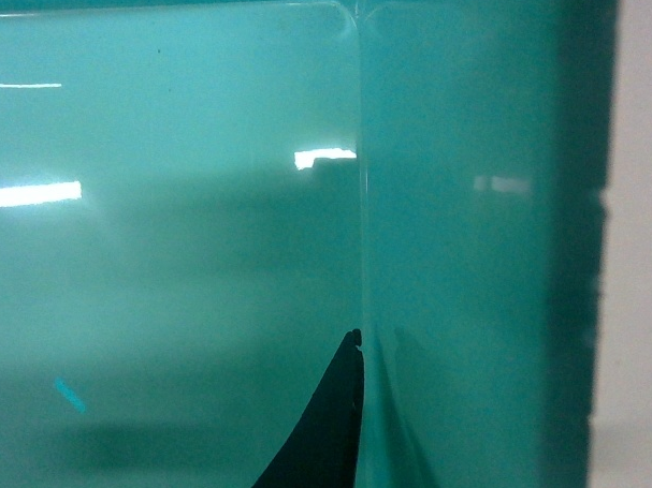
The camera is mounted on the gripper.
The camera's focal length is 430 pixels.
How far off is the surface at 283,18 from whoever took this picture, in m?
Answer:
Roughly 0.121 m.
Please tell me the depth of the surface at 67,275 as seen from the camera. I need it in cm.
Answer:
Roughly 13.2 cm.
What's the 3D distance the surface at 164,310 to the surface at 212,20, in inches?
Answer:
Roughly 3.4 in.
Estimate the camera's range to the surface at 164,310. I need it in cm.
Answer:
Roughly 13.2 cm.
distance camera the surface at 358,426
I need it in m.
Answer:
Roughly 0.071 m.
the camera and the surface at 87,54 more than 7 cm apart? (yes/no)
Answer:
Yes.
